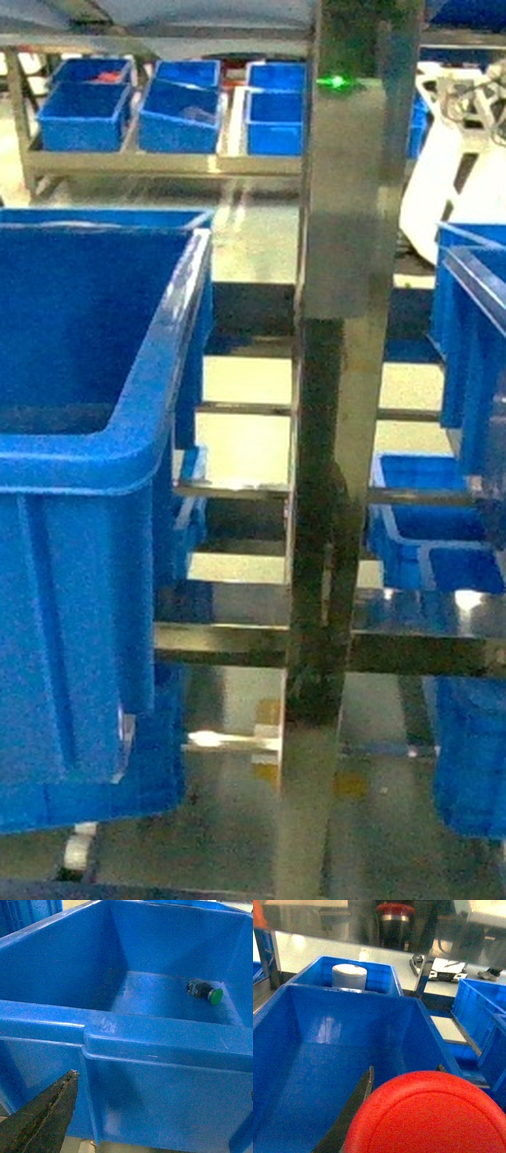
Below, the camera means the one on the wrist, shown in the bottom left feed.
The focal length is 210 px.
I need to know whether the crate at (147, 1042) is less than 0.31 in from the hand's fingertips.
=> No
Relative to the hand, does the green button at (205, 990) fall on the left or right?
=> right
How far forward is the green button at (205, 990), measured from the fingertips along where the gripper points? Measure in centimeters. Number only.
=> 37.6
